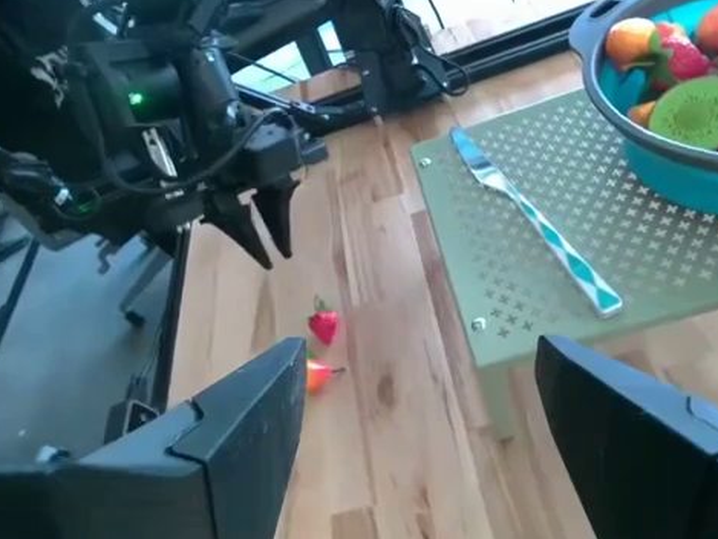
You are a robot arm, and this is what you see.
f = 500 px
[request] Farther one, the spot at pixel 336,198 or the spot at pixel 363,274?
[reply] the spot at pixel 336,198
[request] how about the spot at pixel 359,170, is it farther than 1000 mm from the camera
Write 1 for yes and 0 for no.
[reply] 0
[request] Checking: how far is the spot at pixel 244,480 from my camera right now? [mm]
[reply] 70 mm
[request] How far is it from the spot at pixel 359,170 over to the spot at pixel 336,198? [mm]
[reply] 55 mm
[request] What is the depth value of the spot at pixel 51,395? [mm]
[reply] 1783 mm
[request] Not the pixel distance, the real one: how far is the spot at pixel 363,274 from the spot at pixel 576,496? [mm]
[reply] 312 mm
